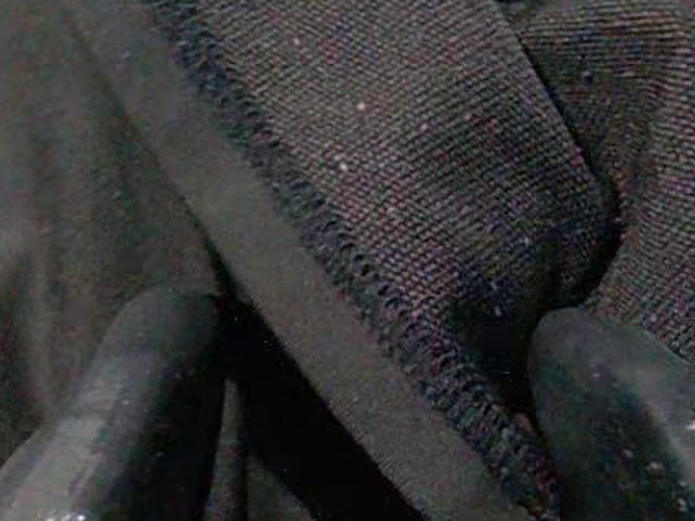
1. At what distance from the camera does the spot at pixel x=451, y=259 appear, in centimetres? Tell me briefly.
The spot at pixel x=451, y=259 is at a depth of 9.3 centimetres.
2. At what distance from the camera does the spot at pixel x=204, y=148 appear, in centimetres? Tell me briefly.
The spot at pixel x=204, y=148 is at a depth of 9.0 centimetres.
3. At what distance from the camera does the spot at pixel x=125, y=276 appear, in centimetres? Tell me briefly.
The spot at pixel x=125, y=276 is at a depth of 10.4 centimetres.
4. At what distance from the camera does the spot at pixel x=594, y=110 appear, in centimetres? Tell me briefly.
The spot at pixel x=594, y=110 is at a depth of 10.4 centimetres.
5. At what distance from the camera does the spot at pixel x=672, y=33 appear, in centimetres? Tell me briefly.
The spot at pixel x=672, y=33 is at a depth of 9.9 centimetres.
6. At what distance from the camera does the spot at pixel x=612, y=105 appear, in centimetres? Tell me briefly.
The spot at pixel x=612, y=105 is at a depth of 10.3 centimetres.
